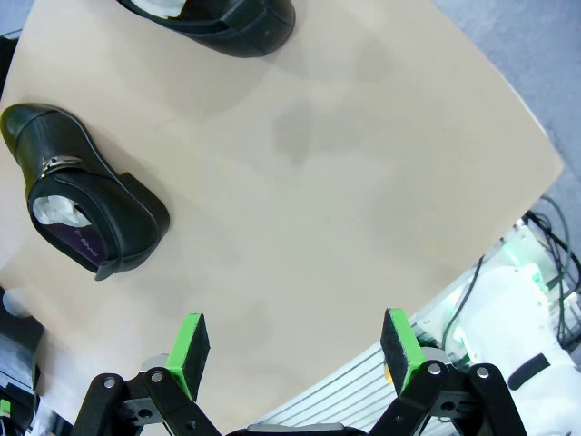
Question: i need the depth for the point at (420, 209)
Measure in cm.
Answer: About 29.7cm.

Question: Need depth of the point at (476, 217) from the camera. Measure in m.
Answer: Depth: 0.292m.

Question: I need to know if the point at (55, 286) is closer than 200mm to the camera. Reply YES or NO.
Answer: NO

